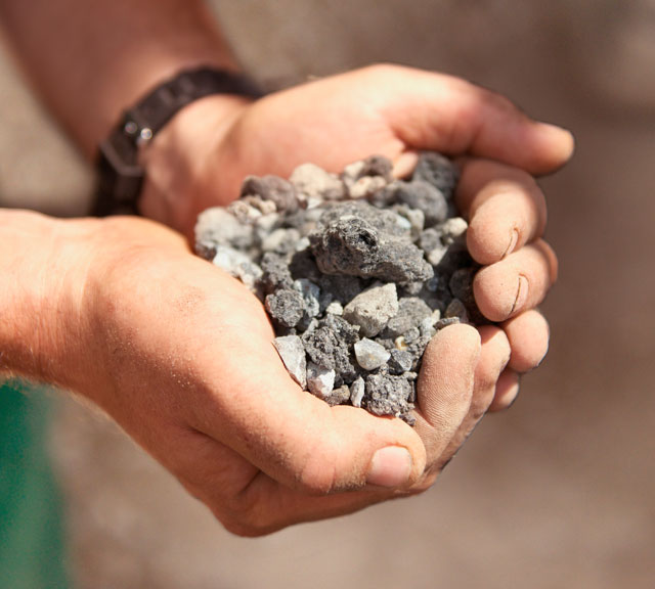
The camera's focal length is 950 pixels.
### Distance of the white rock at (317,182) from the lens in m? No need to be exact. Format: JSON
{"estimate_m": 0.34}

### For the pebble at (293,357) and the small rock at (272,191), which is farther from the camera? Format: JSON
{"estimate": "small rock"}

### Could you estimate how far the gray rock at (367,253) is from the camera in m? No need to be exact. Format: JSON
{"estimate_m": 0.30}

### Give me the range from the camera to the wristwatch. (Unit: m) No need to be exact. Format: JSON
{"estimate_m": 0.43}

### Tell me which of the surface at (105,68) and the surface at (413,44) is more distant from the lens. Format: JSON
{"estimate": "surface at (413,44)"}

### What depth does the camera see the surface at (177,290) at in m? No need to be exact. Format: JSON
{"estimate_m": 0.30}

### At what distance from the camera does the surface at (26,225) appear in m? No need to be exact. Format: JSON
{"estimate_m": 0.34}

